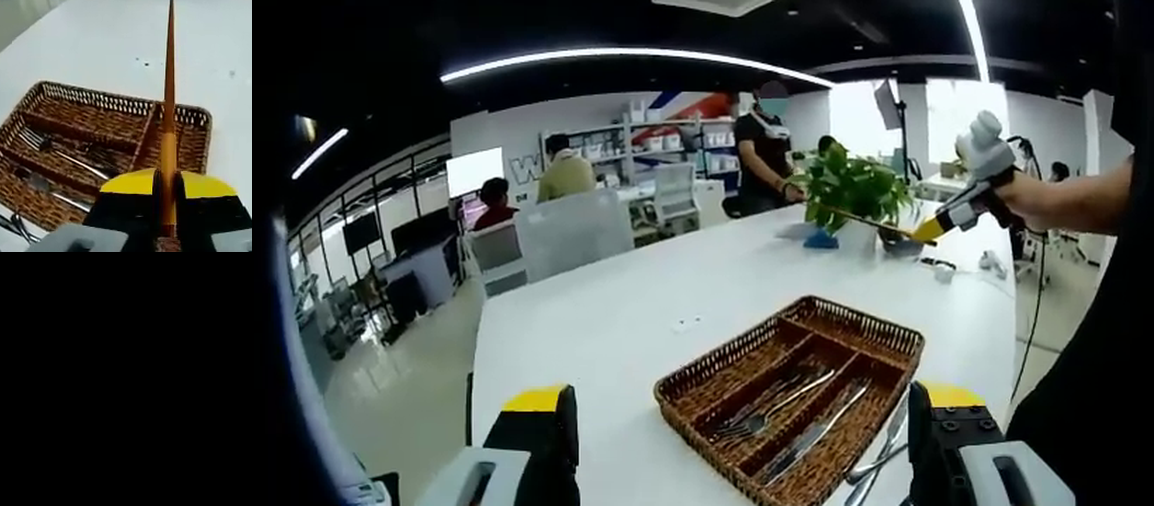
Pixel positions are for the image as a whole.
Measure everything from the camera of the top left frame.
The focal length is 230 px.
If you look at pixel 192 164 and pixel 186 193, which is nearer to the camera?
pixel 186 193

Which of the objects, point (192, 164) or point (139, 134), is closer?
point (192, 164)

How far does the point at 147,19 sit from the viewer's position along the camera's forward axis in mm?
677

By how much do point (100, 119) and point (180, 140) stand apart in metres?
0.15

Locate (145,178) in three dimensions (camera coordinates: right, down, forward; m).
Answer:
(0.008, 0.024, 0.105)

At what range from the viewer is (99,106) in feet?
1.49

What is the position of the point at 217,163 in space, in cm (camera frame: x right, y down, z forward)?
(14.4, 6.6, 35.3)

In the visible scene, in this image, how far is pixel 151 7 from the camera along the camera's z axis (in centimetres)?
73.4

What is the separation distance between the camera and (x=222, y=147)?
0.37 meters

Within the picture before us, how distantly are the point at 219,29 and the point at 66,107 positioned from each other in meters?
0.49

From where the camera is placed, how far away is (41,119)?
1.329ft

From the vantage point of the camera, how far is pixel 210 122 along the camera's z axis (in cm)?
34.0

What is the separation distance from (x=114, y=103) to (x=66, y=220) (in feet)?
0.74

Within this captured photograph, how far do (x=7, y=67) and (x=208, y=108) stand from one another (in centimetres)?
55.4

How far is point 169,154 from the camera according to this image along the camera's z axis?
13.0cm

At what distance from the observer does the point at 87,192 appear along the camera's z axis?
0.34m

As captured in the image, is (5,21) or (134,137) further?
(5,21)
